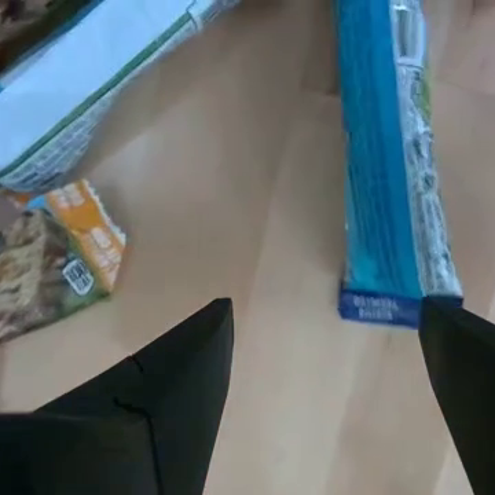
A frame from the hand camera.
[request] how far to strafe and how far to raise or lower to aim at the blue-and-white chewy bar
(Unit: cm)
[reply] right by 2.1, up by 0.4
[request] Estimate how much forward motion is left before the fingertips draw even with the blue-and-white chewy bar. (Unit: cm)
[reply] 2.8
